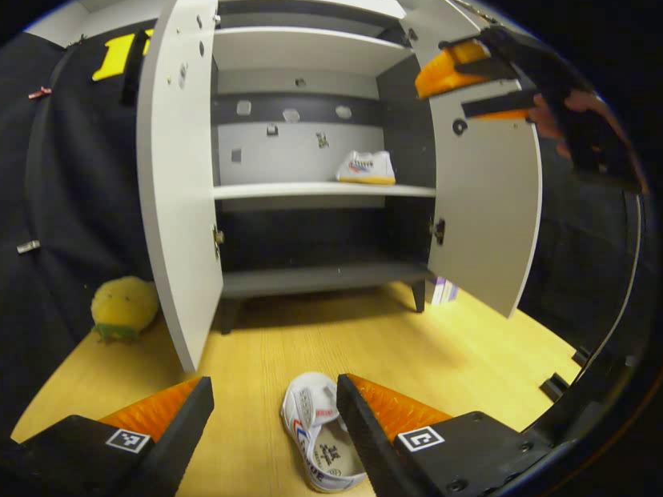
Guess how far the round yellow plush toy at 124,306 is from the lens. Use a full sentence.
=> In this image, the depth of the round yellow plush toy at 124,306 is roughly 428 millimeters.
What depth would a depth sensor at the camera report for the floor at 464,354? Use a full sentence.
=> From the viewpoint of this photo, the floor at 464,354 is 474 millimeters away.
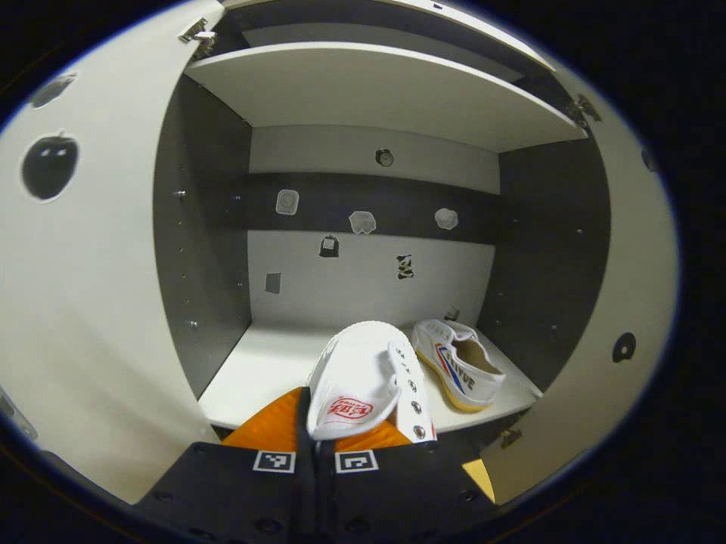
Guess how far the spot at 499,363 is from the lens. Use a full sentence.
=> In this image, the depth of the spot at 499,363 is roughly 361 millimeters.
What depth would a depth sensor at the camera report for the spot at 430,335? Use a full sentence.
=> From the viewpoint of this photo, the spot at 430,335 is 365 millimeters away.
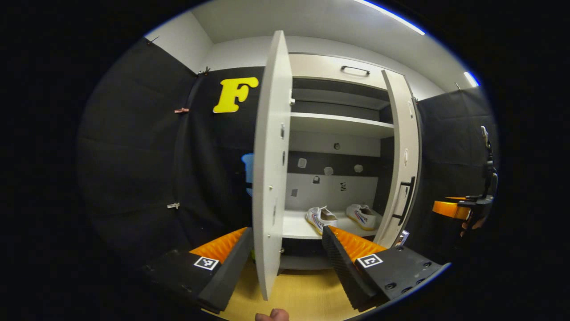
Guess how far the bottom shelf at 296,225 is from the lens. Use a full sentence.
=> In this image, the depth of the bottom shelf at 296,225 is roughly 510 millimeters.
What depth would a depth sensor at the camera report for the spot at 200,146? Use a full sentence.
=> From the viewpoint of this photo, the spot at 200,146 is 812 millimeters away.
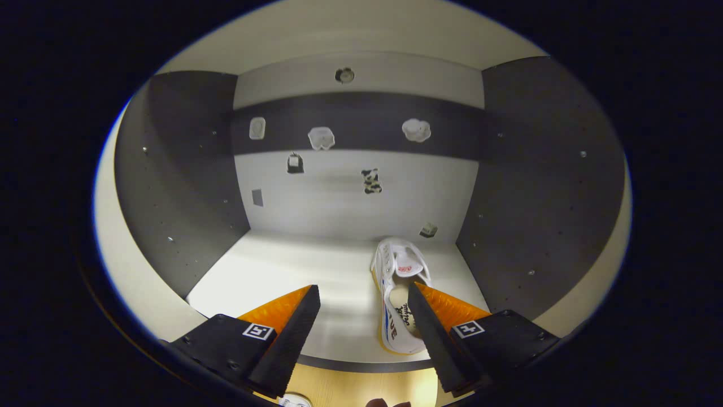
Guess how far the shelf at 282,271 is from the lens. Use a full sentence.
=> In this image, the depth of the shelf at 282,271 is roughly 279 millimeters.
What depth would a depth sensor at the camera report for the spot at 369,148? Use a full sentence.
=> From the viewpoint of this photo, the spot at 369,148 is 298 millimeters away.
